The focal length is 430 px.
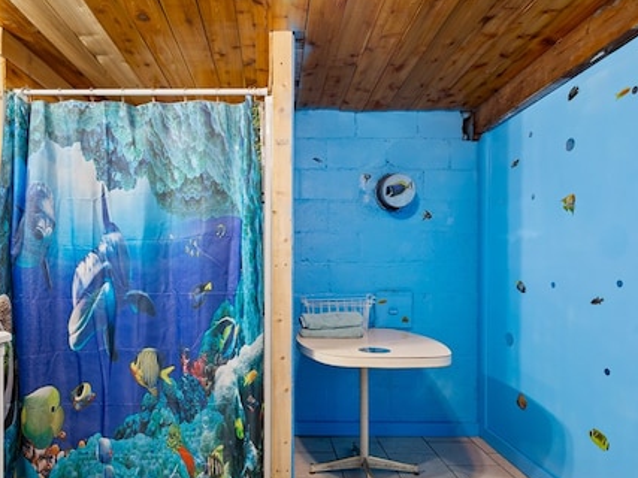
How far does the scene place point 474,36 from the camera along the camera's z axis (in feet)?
7.11

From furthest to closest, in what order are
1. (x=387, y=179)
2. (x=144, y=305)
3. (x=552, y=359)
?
1. (x=387, y=179)
2. (x=552, y=359)
3. (x=144, y=305)

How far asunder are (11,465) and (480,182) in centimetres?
310

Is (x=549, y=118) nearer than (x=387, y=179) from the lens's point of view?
Yes

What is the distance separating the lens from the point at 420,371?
299 cm

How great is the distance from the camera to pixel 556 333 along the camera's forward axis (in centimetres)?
228

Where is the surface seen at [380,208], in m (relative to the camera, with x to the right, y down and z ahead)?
(0.40, -0.20, 3.04)

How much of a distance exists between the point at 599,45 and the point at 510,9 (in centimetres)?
42

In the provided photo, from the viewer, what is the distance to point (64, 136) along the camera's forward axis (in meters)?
1.80

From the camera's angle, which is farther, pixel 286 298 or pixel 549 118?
pixel 549 118

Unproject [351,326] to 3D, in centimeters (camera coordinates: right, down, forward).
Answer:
(18, 51, 250)

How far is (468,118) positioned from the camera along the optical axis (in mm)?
3155

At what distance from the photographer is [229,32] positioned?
204cm

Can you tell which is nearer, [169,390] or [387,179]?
[169,390]

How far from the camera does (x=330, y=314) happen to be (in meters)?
2.53

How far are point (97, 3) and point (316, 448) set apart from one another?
8.58 feet

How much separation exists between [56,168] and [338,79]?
160cm

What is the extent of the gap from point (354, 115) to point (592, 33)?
1365 millimetres

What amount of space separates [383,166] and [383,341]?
1.25 metres

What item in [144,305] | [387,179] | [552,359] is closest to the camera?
[144,305]

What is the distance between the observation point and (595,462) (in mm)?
1965

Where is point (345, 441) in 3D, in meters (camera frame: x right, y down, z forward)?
(0.17, 1.33, 2.80)

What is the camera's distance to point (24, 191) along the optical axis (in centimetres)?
177
